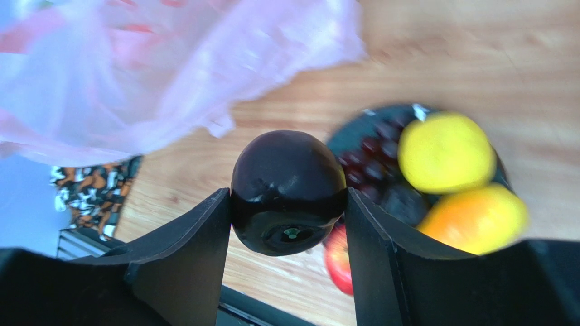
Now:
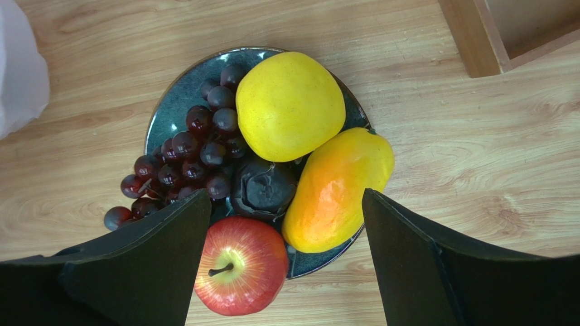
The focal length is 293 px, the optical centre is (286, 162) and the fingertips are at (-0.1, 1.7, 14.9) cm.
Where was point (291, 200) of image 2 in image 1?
[420, 225]
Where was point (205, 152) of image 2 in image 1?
[369, 168]
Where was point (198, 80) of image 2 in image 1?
[374, 118]
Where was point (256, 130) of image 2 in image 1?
[415, 165]
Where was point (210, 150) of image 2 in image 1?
[375, 167]
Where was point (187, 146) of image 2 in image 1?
[360, 159]
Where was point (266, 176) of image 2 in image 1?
[408, 198]
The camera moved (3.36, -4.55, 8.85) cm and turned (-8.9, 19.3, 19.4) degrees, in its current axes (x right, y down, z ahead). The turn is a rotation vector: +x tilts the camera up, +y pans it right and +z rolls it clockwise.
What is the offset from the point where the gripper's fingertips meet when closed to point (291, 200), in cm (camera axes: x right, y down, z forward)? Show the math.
Same point in image 1: (420, 225)
Lens distortion: small
Corrected for the turn = (420, 225) rotated by (8.9, -19.3, -19.4) degrees = (318, 148)
Disparity in y = 148 - 200 = -52 px
Pixels from centre = 148 - 162 = -14 px
Depth = (focal length * move down - pixels from centre * move ahead) / disparity = (293 * (-4.55) - (-14) * 8.85) / (-52) = (-1333.15 - (-123.9)) / (-52) = -1209.25 / (-52) = 23.3 cm
Right of the camera = (x - centre x) * depth / focal length = (291 - 286) * 23.3 / 293 = 0.4 cm
Down from the camera = (y - centre y) * depth / focal length = (200 - 162) * 23.3 / 293 = 3.0 cm
From the fingertips = (right, down, depth) - fingertips = (0.4, 3.0, 23.3) - (-0.1, 1.7, 14.9) = (0.5, 1.3, 8.4) cm
Is that point where the fingertips would close? no
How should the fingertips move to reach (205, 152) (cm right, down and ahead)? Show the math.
Same point in image 1: (369, 168)
Lens distortion: small
Corrected for the turn = (369, 168) rotated by (8.9, -19.3, -19.4) degrees = (260, 112)
Disparity in x = 260 - 205 = 55 px
Pixels from centre = 260 - 286 = -26 px
Depth = (focal length * move right - pixels from centre * move ahead) / disparity = (293 * 3.36 - (-26) * 8.85) / 55 = (984.48 - (-230.1)) / 55 = 1214.58 / 55 = 22.1 cm
Right of the camera = (x - centre x) * depth / focal length = (205 - 286) * 22.1 / 293 = -6.1 cm
Down from the camera = (y - centre y) * depth / focal length = (152 - 162) * 22.1 / 293 = -0.8 cm
From the fingertips = (right, down, depth) - fingertips = (-6.1, -0.8, 22.1) - (-0.1, 1.7, 14.9) = (-6.0, -2.5, 7.2) cm
Is that point where the fingertips would close? no
